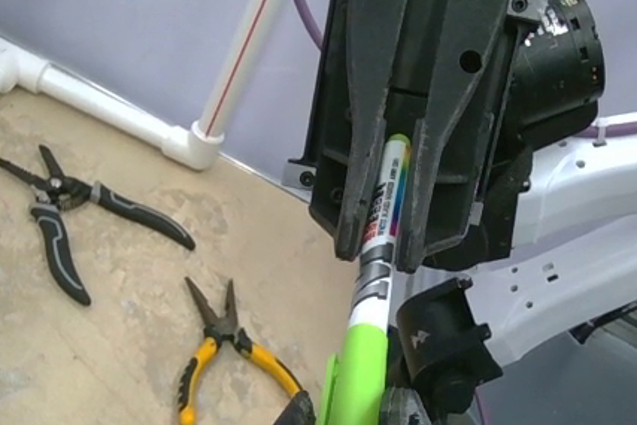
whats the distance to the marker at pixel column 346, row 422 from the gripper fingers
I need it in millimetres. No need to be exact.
18 mm

